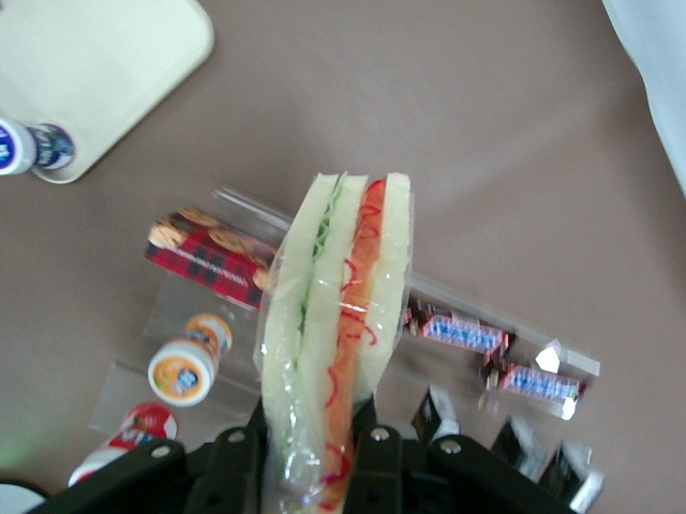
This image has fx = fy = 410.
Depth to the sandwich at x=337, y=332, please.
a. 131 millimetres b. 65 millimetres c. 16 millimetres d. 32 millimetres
a
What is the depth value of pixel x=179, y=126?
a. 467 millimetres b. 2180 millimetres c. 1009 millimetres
a
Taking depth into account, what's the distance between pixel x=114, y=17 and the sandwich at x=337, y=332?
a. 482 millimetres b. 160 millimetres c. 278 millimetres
a
